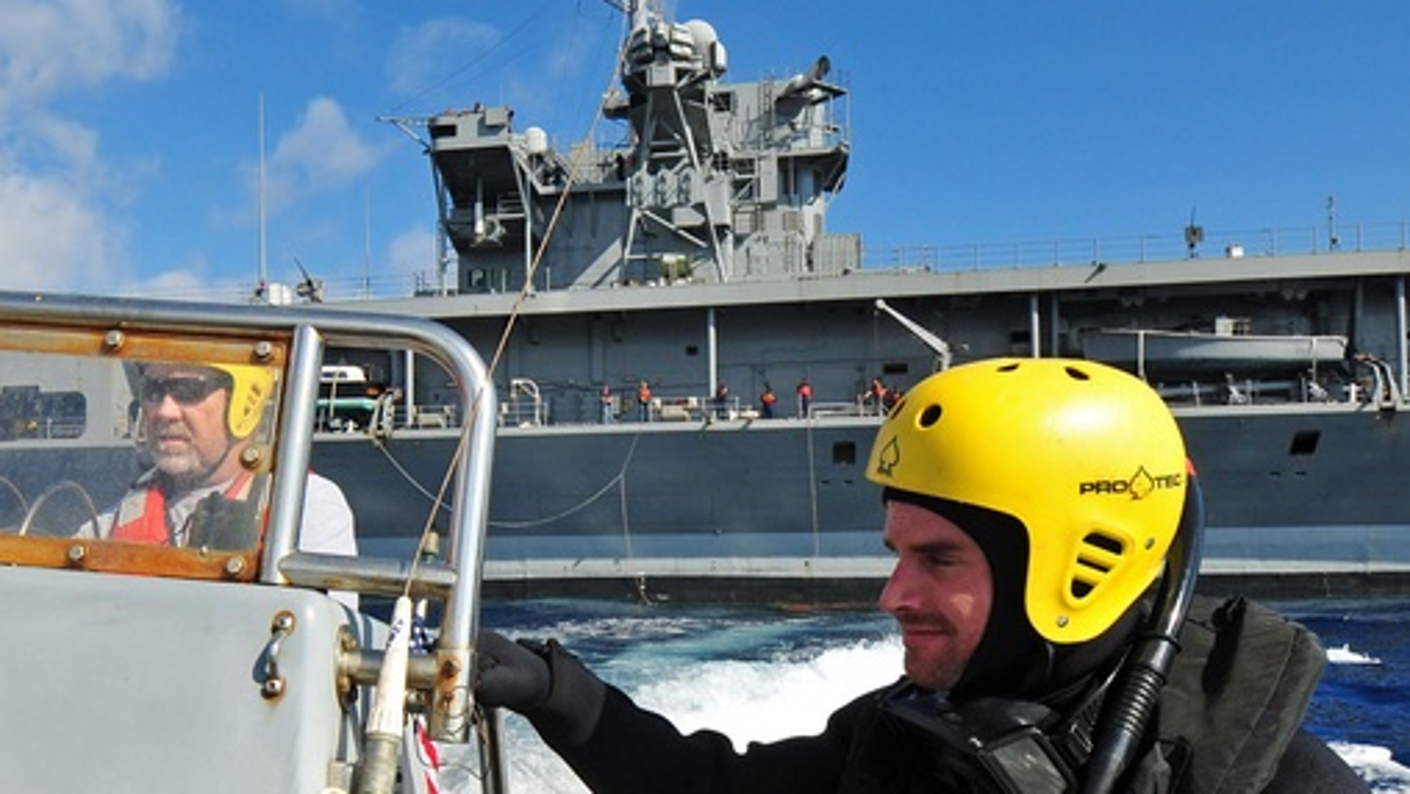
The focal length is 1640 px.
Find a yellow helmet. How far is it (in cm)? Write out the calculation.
Pixel: (1050, 476)
Edges: (920, 384), (1164, 559)
Size in pixels = sqrt((1164 - 920)**2 + (559 - 384)**2) = 300 px
Actual size ~ 28.4 cm
Depth = focal length * actual size / size in pixels = 1640 * 28.4 / 300 = 155.3 cm
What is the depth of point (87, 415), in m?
1.493
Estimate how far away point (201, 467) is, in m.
1.474
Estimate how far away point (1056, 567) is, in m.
1.531
